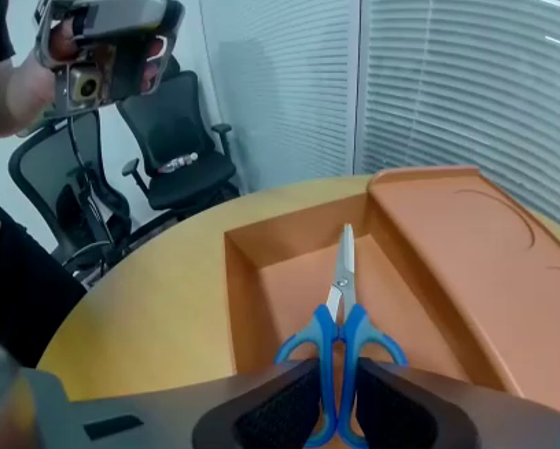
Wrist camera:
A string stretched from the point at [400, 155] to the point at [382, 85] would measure nineteen centimetres.
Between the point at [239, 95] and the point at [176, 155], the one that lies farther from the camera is the point at [176, 155].
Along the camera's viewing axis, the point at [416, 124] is forty-two centimetres out.
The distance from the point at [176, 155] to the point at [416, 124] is one hundred forty-three centimetres.
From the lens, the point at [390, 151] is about fifty-three centimetres away.
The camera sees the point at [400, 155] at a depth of fifty centimetres.
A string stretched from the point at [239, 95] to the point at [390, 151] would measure ninety-two centimetres.
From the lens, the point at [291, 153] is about ninety-four centimetres away.
